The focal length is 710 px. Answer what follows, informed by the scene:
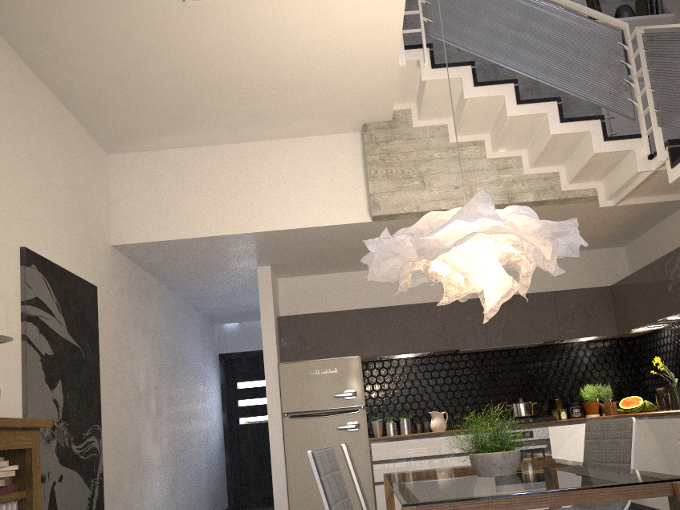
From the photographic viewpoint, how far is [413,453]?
6886 millimetres

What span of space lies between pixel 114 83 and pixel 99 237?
1.32 meters

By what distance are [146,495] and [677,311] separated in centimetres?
495

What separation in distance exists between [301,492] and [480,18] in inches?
176

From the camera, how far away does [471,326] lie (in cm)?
743

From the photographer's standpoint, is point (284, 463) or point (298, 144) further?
point (284, 463)

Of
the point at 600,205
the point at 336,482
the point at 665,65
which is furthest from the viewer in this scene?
the point at 600,205

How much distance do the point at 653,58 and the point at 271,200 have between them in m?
3.13

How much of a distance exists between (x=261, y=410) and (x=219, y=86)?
6214 millimetres

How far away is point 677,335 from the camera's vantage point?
6.79 meters

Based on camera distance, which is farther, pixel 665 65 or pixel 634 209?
pixel 634 209

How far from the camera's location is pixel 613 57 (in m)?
5.28

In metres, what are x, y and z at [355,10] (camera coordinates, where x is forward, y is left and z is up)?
(4.56, -0.10, 1.52)

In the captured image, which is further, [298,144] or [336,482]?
[298,144]

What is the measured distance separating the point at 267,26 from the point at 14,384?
2.67m

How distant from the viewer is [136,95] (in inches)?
211

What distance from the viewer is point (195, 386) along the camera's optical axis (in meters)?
8.78

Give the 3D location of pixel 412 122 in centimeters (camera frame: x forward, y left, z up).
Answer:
(616, -62, 112)

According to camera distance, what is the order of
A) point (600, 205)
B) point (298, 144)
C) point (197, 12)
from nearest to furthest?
point (197, 12)
point (600, 205)
point (298, 144)

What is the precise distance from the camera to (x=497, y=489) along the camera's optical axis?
102 inches

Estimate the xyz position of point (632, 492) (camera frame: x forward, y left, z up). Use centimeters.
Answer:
(241, -102, -83)

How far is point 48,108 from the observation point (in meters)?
5.12

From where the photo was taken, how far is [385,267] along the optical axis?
11.5 feet
